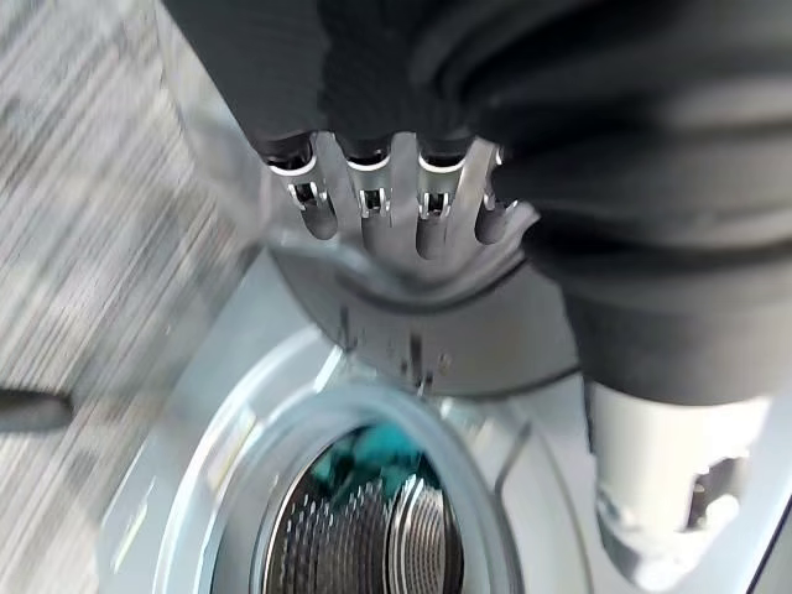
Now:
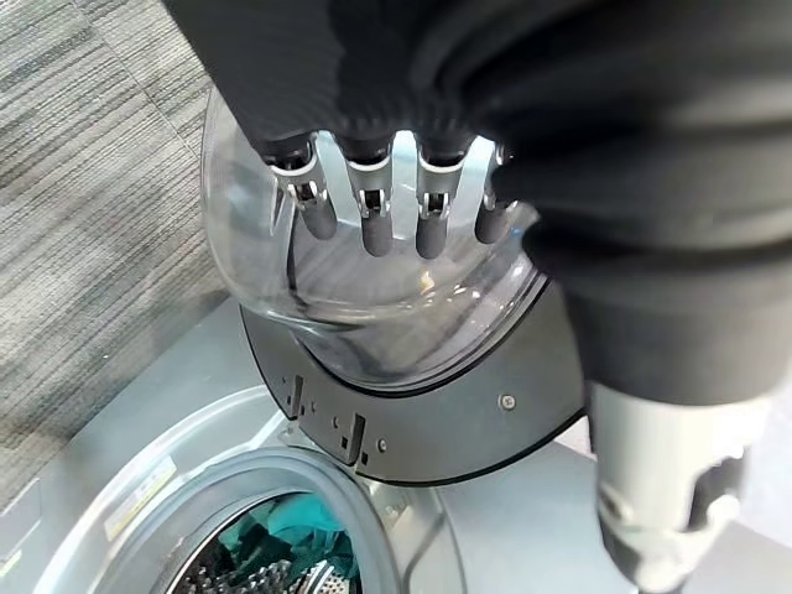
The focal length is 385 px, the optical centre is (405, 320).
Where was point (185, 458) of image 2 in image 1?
[261, 407]
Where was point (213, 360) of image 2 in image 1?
[263, 313]
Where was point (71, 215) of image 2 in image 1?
[89, 199]
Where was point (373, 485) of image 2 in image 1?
[443, 407]
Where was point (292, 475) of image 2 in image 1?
[362, 408]
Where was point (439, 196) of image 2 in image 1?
on the gripper
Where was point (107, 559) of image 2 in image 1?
[216, 504]
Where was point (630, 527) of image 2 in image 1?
on the gripper
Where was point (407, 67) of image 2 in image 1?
on the gripper
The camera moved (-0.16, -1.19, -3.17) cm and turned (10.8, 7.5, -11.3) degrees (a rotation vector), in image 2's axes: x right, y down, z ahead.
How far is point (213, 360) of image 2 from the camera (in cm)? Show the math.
Same point in image 1: (263, 313)
Lens distortion: small
Without the rotation = (263, 313) rotated by (-10.8, -7.5, 11.3) degrees = (198, 353)
Disparity in x = 198 − 213 = -15 px
Pixels from centre = 198 − 405 = -207 px
Depth = (focal length × move right − pixels from centre × move ahead) / disparity = (385 × (-0.16) − (-207) × (-3.17)) / (-15) = (-61.6 − 656.19) / (-15) = -717.79 / (-15) = 47.9 cm
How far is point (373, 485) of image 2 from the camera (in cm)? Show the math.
Same point in image 1: (443, 407)
Lens distortion: small
Without the rotation = (443, 407) rotated by (-10.8, -7.5, 11.3) degrees = (367, 488)
Disparity in x = 367 − 373 = -6 px, too small to triangulate
Depth by eye ≈ 31.4 cm
